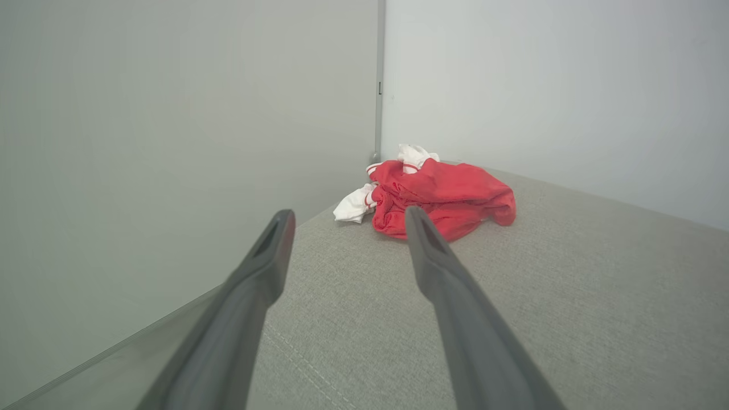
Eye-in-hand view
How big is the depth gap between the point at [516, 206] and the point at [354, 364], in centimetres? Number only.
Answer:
14.9
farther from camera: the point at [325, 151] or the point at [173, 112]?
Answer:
point at [325, 151]
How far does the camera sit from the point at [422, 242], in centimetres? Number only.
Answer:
8.4
